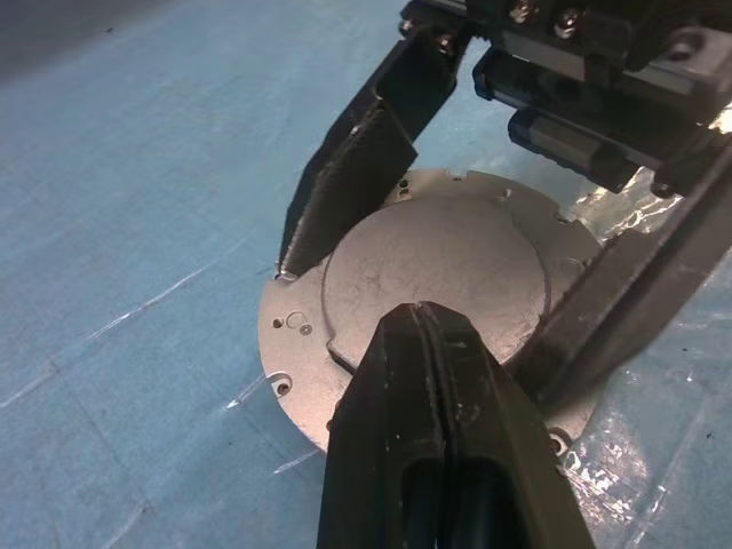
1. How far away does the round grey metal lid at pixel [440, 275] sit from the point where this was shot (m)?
0.114
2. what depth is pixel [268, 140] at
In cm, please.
23.1
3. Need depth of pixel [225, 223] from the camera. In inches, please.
7.9
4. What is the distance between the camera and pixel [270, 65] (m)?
0.274
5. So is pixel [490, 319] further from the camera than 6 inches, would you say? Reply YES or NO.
NO.
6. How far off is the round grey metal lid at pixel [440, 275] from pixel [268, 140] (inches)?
6.1
